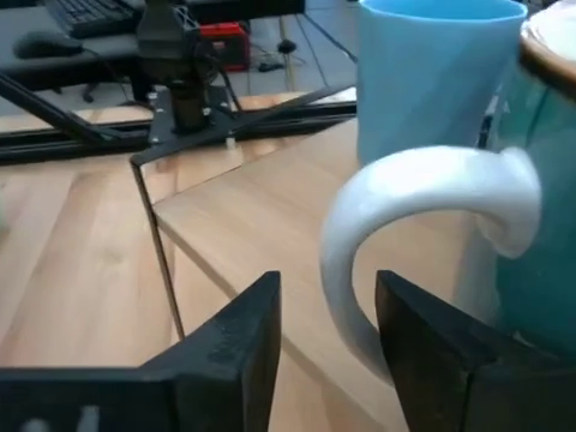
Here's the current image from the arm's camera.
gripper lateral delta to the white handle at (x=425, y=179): 1.7 cm to the right
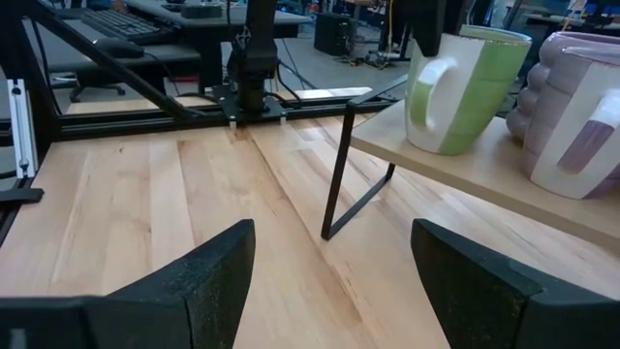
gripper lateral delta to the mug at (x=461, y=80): 11.2 cm to the right
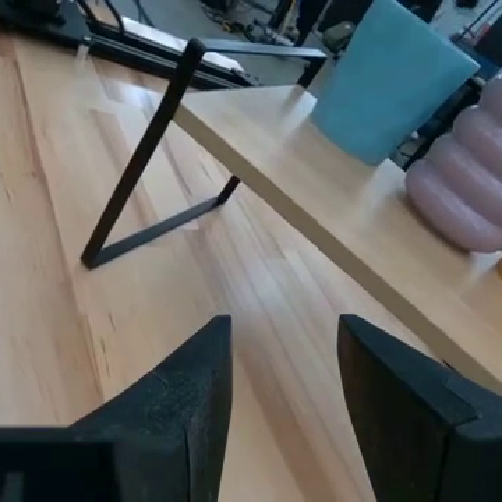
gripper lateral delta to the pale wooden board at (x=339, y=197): 4.6 cm to the right
